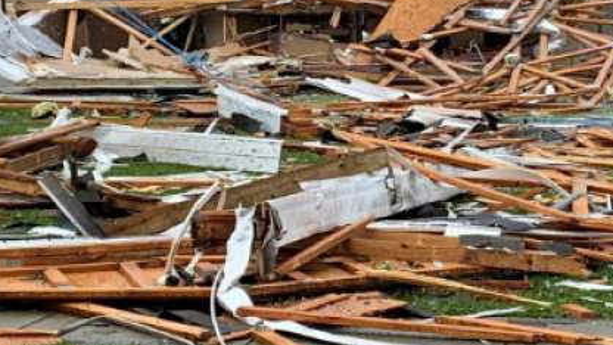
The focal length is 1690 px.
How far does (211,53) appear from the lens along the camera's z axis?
27038 mm

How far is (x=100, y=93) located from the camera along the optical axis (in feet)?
75.9

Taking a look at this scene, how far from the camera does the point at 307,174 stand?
10198 millimetres

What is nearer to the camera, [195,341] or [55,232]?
[195,341]

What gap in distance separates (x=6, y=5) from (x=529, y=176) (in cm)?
1789

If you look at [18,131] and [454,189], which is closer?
[454,189]

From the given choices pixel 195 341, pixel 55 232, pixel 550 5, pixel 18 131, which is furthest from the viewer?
pixel 550 5

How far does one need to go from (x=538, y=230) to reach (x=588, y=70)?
13814mm

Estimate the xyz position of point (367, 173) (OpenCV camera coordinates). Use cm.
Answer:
(38, 0, 1043)

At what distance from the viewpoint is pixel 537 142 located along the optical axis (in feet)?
53.6

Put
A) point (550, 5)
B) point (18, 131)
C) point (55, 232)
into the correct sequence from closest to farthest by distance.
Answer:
point (55, 232) → point (18, 131) → point (550, 5)

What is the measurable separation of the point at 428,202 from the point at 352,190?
1.19 metres

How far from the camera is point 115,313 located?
831cm

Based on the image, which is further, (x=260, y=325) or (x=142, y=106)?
(x=142, y=106)

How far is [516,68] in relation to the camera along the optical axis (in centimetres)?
2312

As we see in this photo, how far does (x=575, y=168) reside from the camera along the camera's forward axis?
13.6 m

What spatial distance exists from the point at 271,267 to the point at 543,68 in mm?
15500

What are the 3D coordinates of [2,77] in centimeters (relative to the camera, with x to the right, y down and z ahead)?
(-409, -128, 2286)

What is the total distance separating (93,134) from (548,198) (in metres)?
4.42

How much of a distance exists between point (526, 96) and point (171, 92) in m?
4.94

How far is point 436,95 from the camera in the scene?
21594mm

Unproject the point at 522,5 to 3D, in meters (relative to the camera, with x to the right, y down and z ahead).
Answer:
(3.32, -2.57, 25.99)

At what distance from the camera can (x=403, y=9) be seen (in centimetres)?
2655
